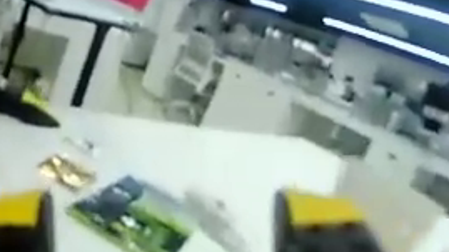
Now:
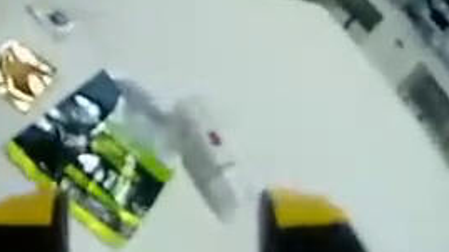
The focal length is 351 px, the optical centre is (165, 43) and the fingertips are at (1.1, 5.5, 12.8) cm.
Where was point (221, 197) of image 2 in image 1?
[233, 243]
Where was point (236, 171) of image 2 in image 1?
[241, 223]
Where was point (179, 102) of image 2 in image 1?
[187, 191]
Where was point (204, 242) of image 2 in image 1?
out of view
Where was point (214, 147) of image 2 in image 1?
[221, 211]
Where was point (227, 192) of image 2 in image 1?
[238, 239]
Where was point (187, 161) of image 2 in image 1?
[202, 223]
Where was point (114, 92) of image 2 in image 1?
[139, 187]
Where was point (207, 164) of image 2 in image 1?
[218, 222]
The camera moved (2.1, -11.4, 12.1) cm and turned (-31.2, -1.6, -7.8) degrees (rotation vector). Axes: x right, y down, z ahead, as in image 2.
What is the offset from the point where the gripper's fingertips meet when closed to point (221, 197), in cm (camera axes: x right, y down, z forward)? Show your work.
In image 1: (233, 243)
Lens distortion: too large to triangulate
Estimated depth: about 29.3 cm
Right of the camera: about 5.1 cm
Down from the camera: about 14.0 cm
Offset = (right, down, depth) - fingertips = (5.1, 14.0, 29.3) - (1.1, 5.5, 12.8) = (4.0, 8.5, 16.5) cm
Between the fingers? no
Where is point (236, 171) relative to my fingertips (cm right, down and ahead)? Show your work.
In image 1: (241, 223)
Lens distortion: too large to triangulate
Estimated depth: about 30.3 cm
Right of the camera: about 6.6 cm
Down from the camera: about 11.8 cm
Offset = (right, down, depth) - fingertips = (6.6, 11.8, 30.3) - (1.1, 5.5, 12.8) = (5.5, 6.3, 17.5) cm
Between the fingers? no
